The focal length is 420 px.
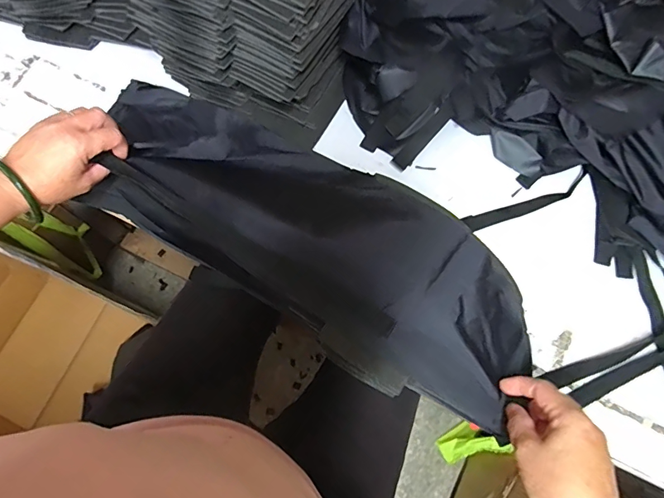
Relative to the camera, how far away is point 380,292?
1.423 ft

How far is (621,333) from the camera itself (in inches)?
19.43

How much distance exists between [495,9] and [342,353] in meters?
0.422

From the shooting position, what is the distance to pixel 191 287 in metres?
0.569

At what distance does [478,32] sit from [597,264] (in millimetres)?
313

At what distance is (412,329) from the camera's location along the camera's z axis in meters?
0.423

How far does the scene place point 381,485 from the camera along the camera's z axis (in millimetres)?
531

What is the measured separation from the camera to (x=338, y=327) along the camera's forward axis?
42.0 cm

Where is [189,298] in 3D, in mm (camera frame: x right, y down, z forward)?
(-193, 68, 559)

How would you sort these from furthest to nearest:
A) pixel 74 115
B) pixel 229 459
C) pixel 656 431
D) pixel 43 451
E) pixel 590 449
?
1. pixel 656 431
2. pixel 74 115
3. pixel 229 459
4. pixel 590 449
5. pixel 43 451

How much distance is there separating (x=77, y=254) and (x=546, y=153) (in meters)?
1.020

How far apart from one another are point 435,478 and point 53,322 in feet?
3.668

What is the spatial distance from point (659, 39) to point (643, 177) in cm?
15.9

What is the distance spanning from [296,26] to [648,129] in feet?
1.366

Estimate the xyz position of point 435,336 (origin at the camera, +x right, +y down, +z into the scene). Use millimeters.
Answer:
(102, 88, 423)

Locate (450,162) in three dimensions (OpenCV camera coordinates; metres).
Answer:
(0.153, -0.112, 0.551)

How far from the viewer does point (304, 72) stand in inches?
18.23

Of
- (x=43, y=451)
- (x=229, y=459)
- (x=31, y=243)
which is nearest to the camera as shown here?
(x=43, y=451)

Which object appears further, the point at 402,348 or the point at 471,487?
the point at 471,487

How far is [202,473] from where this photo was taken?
1.020ft

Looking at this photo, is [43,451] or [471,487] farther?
[471,487]

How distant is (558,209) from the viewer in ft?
1.739

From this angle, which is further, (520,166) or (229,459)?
(520,166)
